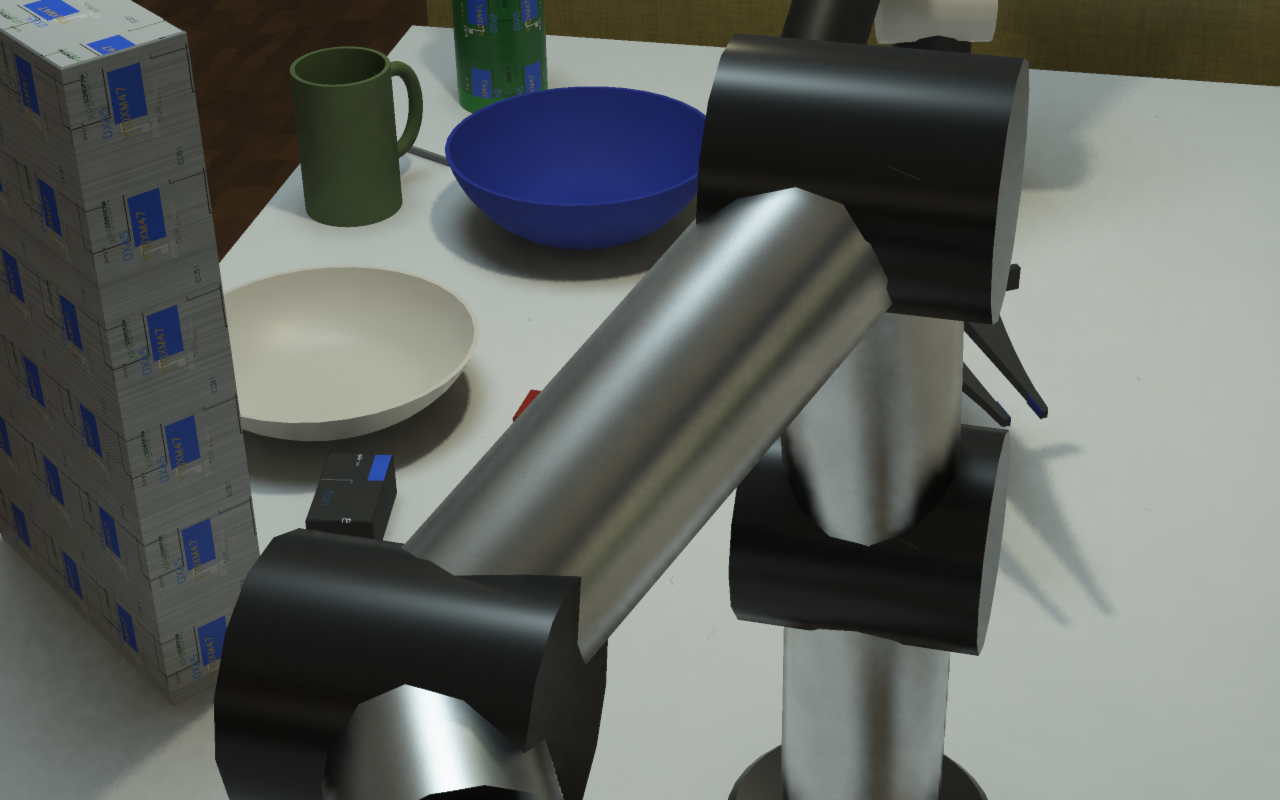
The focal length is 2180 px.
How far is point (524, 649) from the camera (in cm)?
61.4
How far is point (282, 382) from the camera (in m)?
1.288
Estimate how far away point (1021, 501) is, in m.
1.176
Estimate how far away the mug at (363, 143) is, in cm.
146.6
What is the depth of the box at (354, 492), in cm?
117.4
